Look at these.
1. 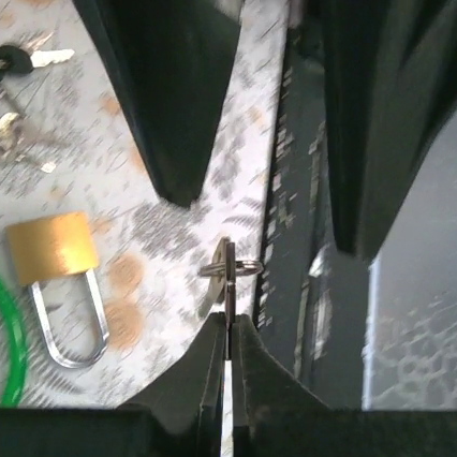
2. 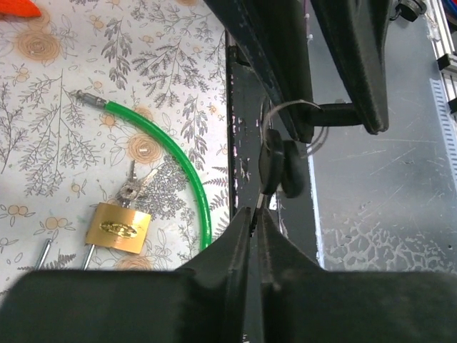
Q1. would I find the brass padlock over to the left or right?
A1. left

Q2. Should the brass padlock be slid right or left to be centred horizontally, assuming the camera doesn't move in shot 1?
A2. right

